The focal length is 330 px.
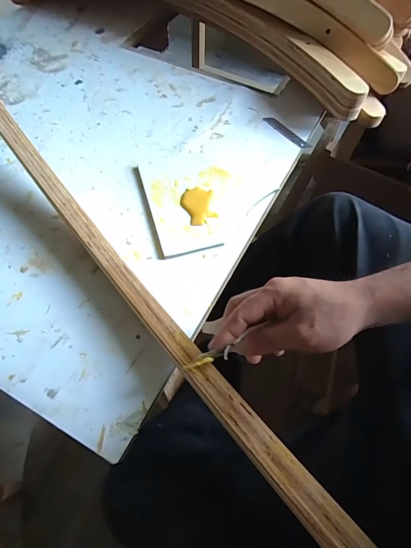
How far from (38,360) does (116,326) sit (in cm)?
9.3

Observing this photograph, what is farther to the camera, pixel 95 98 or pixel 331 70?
pixel 95 98

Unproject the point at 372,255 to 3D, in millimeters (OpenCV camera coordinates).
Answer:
(214, -24, 418)

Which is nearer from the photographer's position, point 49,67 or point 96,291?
point 96,291

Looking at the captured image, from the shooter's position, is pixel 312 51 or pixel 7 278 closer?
pixel 7 278

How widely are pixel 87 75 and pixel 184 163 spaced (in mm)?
326

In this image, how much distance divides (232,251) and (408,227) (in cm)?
23.6

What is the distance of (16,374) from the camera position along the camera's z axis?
1.205 feet

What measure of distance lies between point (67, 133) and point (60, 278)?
0.962ft

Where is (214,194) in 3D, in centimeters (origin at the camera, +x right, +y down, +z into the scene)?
(1.3, -12.0, 49.3)

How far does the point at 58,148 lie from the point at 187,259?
0.313 meters

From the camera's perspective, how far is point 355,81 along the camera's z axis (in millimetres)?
514

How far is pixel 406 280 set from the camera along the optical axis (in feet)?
0.894

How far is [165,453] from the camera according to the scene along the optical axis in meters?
0.361

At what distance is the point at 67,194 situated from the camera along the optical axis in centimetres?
43.1

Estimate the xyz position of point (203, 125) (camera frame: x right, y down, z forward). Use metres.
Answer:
(-0.003, -0.262, 0.577)

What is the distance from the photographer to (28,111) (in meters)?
0.599

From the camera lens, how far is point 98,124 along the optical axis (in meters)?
0.582

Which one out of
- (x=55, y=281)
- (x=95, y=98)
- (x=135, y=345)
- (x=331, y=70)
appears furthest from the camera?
(x=95, y=98)

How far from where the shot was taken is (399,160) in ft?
3.295

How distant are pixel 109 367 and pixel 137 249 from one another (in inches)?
6.30

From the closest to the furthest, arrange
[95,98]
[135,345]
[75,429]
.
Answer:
[75,429] → [135,345] → [95,98]

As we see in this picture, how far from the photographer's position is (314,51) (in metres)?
0.554
